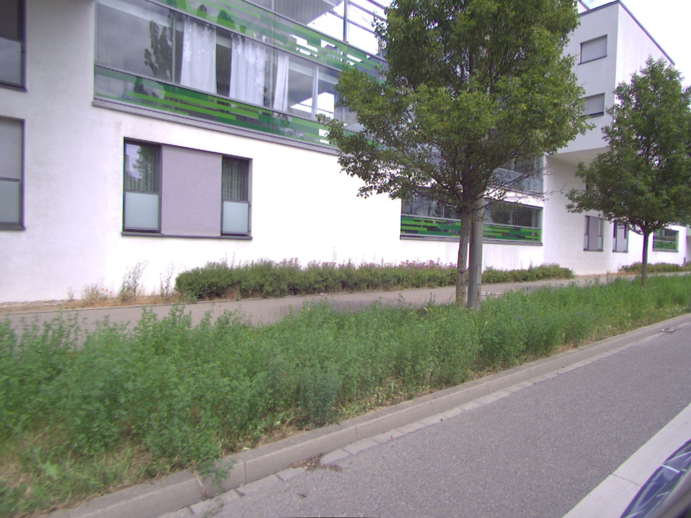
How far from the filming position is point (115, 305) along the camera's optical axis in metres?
9.07

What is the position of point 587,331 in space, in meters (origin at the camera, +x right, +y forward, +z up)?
(3.83, 6.96, -1.11)

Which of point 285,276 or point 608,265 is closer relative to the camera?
point 285,276

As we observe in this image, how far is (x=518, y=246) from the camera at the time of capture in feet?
75.8

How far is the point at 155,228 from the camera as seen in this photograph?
10836 mm

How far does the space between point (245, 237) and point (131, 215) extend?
10.2ft

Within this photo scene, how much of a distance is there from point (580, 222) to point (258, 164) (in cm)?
2361

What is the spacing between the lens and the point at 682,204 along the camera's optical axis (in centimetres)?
1382

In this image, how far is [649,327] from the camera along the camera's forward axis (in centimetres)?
883

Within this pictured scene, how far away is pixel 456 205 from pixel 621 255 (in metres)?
31.8

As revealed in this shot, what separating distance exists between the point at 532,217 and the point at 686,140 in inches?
525

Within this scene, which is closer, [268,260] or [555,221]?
[268,260]

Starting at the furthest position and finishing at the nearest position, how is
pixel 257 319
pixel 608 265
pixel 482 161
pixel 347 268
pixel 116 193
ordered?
pixel 608 265
pixel 347 268
pixel 116 193
pixel 257 319
pixel 482 161

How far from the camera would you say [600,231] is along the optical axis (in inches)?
1203

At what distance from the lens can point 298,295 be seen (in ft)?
38.8

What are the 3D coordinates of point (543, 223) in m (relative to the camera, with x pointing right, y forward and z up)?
(11.35, 25.09, 1.97)

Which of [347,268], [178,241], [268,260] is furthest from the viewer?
[347,268]

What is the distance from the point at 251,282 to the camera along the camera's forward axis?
10944 mm

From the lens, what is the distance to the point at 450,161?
6.96m

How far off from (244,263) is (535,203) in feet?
59.2

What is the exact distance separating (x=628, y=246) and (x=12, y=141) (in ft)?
128

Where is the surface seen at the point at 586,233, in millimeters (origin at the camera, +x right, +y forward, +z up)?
(15937, 28966, 1655)

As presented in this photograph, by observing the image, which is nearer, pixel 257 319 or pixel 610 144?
pixel 257 319
